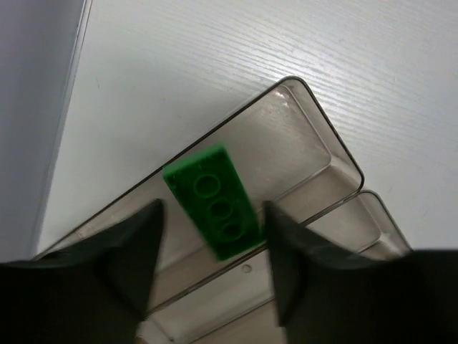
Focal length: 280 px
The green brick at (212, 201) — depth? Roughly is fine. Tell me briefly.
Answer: Close to 148 mm.
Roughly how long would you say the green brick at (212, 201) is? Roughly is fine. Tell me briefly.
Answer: Probably 62 mm.
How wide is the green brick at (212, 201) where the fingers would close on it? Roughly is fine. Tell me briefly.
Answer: roughly 33 mm
